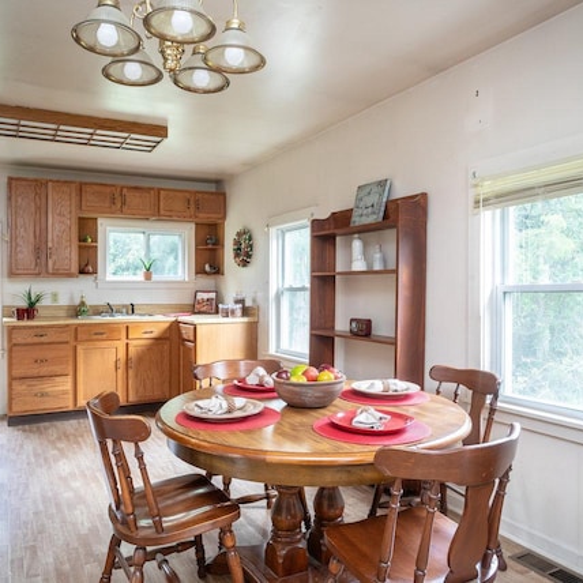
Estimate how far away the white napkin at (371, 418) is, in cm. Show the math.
Edge pixels: (355, 412), (389, 420)
Physical size ≈ 12.2 cm
Apparent size = √((389 − 355)² + (420 − 412)²) = 35 px
Focal length ≈ 490 px
Distance from the camera = focal length × physical size ÷ apparent size = 490 × 12.2 ÷ 35 = 170.8 cm
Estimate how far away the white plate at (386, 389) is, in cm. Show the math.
Edge pixels: (351, 387), (420, 387)
Physical size ≈ 32.1 cm
Apparent size = 420 − 351 = 69 px
Distance from the camera = focal length × physical size ÷ apparent size = 490 × 32.1 ÷ 69 = 228.0 cm
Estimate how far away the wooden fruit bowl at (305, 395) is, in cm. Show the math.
Edge pixels: (274, 387), (344, 387)
Physical size ≈ 27.6 cm
Apparent size = 344 − 274 = 70 px
Distance from the camera = focal length × physical size ÷ apparent size = 490 × 27.6 ÷ 70 = 193.2 cm
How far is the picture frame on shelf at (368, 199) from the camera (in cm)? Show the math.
Edge pixels: (389, 178), (351, 225)
Physical size ≈ 40.5 cm
Apparent size = √((389 − 351)² + (225 − 178)²) = 60 px
Distance from the camera = focal length × physical size ÷ apparent size = 490 × 40.5 ÷ 60 = 330.8 cm
